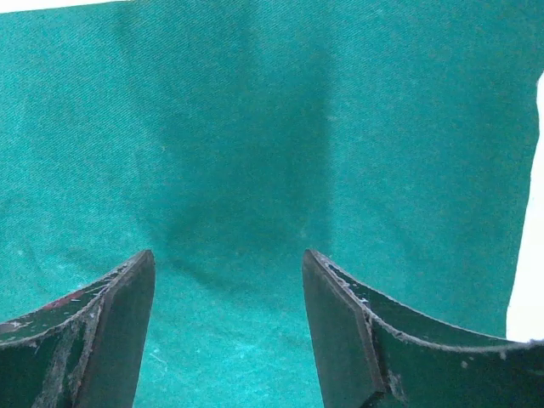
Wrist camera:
Q1. Tell me how far into the scene the point at column 9, row 206 sits, measured from the camera.
A1. 14.3 cm

Q2. Estimate the camera's range to the point at column 326, row 245.
A2. 16.5 cm

Q3. Say which is nearer to the lens: the point at column 482, row 198 or the point at column 183, row 145.
A3. The point at column 183, row 145

Q4. Depth to the point at column 313, row 157, please.
A4. 15.3 cm

